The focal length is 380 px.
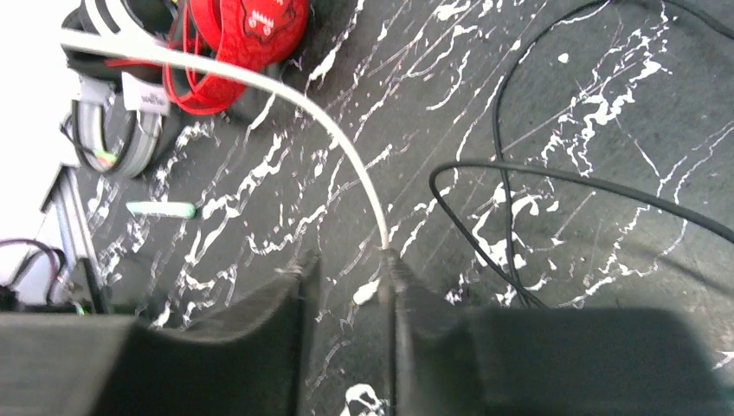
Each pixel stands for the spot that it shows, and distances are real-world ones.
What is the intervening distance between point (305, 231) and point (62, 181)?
571 mm

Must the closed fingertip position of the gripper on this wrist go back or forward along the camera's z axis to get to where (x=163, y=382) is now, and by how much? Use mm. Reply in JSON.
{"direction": "back", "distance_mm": 111}

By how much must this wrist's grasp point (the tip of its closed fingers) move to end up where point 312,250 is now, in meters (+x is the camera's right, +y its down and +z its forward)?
(-0.029, 0.009, 0.105)

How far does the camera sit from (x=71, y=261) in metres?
0.51

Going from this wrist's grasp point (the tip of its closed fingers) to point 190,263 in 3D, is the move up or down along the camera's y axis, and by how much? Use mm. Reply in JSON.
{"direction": "down", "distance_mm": 29}

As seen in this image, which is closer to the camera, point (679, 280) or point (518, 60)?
point (679, 280)

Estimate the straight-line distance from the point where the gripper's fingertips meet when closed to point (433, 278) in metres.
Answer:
0.07

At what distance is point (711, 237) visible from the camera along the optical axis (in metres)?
0.14

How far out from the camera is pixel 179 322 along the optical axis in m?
0.33

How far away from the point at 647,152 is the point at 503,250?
0.07 metres

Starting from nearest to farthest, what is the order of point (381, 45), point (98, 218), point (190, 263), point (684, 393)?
point (684, 393) → point (381, 45) → point (190, 263) → point (98, 218)

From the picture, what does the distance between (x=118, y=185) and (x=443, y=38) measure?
44.1 cm

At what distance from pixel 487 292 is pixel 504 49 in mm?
131

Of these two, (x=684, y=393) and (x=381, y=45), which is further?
(x=381, y=45)

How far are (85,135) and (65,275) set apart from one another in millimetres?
188

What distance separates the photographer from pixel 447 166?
20.6cm

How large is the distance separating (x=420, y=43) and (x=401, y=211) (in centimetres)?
10.9

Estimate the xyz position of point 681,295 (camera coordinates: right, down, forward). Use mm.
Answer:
(119, 32, 141)

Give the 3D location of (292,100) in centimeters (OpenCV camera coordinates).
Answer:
(-6.1, -8.9, 30.2)

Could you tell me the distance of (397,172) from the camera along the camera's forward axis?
0.23m

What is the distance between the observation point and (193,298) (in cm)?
32.4

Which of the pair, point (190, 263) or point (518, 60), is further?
point (190, 263)

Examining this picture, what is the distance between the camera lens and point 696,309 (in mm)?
138

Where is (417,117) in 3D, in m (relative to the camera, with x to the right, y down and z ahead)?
(0.030, -0.057, 0.228)

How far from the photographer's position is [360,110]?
25.6 centimetres

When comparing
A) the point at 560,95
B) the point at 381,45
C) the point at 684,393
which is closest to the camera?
the point at 684,393

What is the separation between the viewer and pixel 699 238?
0.464ft
